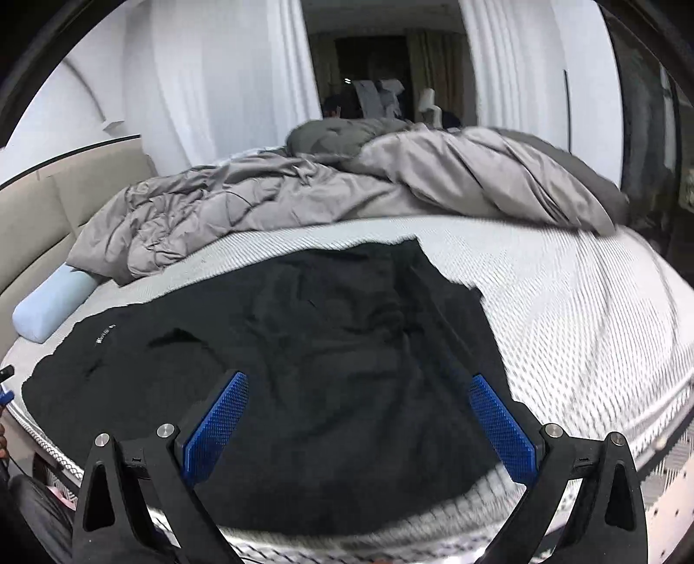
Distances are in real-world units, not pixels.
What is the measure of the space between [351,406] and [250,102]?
2499 mm

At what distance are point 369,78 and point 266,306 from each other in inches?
180.78

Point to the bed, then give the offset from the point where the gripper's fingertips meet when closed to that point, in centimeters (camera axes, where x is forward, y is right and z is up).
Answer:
(586,304), offset (12.9, 30.4, 2.7)

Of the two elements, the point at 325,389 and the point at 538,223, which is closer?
the point at 325,389

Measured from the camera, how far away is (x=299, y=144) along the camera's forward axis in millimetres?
819

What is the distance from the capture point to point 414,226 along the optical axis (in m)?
0.570

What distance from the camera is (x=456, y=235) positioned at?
1.622 ft

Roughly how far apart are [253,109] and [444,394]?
250.5 cm

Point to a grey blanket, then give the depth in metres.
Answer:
(260,195), 0.770 metres

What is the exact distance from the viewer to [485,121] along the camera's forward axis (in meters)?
2.115

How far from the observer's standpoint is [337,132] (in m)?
0.771

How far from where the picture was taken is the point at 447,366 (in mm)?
196

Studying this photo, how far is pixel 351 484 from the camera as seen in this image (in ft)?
0.480

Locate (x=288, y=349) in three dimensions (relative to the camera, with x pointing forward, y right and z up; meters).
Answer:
(0.265, -0.070, -0.054)

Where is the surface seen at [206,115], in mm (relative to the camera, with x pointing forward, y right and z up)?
(1724, -1370, 1659)

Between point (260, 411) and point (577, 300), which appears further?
point (577, 300)

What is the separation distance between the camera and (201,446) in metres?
0.064

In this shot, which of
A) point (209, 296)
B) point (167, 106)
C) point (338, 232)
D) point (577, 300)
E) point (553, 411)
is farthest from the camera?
point (167, 106)

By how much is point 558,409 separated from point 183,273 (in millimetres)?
780
